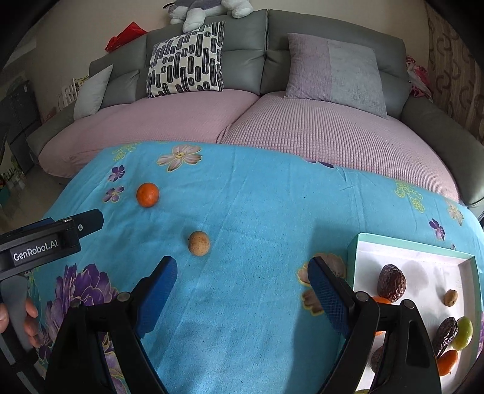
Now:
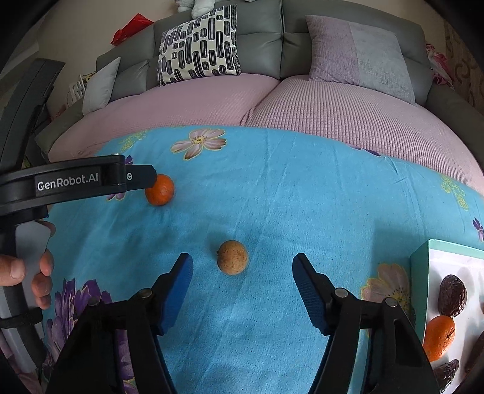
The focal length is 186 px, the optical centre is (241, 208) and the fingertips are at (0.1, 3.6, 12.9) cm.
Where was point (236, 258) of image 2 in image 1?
[200, 242]
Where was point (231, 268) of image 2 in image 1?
[197, 250]
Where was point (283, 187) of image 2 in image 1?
[241, 194]
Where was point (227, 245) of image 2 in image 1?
[194, 233]
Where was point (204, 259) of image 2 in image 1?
[180, 246]
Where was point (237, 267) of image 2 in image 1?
[201, 249]
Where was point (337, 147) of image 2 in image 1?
[292, 161]
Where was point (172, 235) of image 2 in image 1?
[157, 228]
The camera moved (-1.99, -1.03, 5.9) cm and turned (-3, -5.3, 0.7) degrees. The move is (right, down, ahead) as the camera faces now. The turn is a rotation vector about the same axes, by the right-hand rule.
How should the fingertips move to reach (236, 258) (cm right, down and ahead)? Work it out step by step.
Match in image 1: (200, 242)
Lens distortion: small
With the camera's turn undone = (200, 242) rotated by (3, 5.3, -0.7) degrees = (218, 232)
Parallax in y = 232 - 258 = -26 px
Pixels from centre = 232 - 208 = 24 px
Depth = (focal length · move down - pixels from centre · move ahead) / parallax = (186 · (-1.03) - 24 · 5.9) / (-26) = (-191.58 - 141.6) / (-26) = -333.18 / (-26) = 12.8 cm
Right of the camera = (x - centre x) · depth / focal length = (236 - 241) · 12.8 / 186 = -0.3 cm
Down from the camera = (y - centre y) · depth / focal length = (258 - 208) · 12.8 / 186 = 3.4 cm
From the fingertips = (right, down, depth) - fingertips = (-0.3, 3.4, 12.8) - (0.1, 3.6, 12.9) = (-0.4, -0.2, -0.1) cm
Between the fingers? yes
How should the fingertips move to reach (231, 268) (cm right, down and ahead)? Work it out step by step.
Match in image 1: (197, 250)
Lens distortion: small
With the camera's turn undone = (197, 250) rotated by (3, 5.3, -0.7) degrees = (216, 240)
Parallax in y = 240 - 268 = -28 px
Pixels from centre = 240 - 208 = 32 px
Depth = (focal length · move down - pixels from centre · move ahead) / parallax = (186 · (-1.03) - 32 · 5.9) / (-28) = (-191.58 - 188.8) / (-28) = -380.38 / (-28) = 13.6 cm
Right of the camera ≈ -0.7 cm
Down from the camera ≈ 4.6 cm
From the fingertips = (right, down, depth) - fingertips = (-0.7, 4.6, 13.6) - (0.1, 3.6, 12.9) = (-0.8, 1.0, 0.7) cm
Between the fingers? maybe
